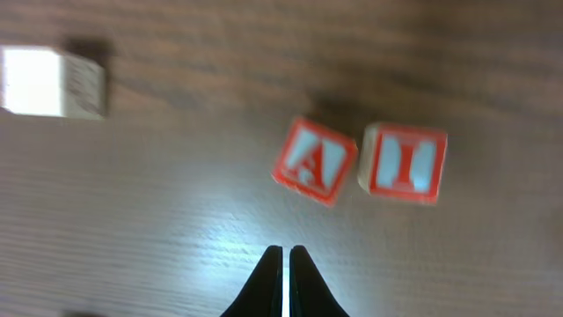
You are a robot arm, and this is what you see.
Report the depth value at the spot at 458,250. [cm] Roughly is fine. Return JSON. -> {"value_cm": 15}
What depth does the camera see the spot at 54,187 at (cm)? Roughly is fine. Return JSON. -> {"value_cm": 18}
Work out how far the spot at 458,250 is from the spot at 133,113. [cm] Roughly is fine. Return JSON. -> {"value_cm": 20}
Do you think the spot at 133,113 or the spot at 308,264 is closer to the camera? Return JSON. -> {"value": "spot at 308,264"}
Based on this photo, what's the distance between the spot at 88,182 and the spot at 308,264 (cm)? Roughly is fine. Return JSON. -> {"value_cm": 16}
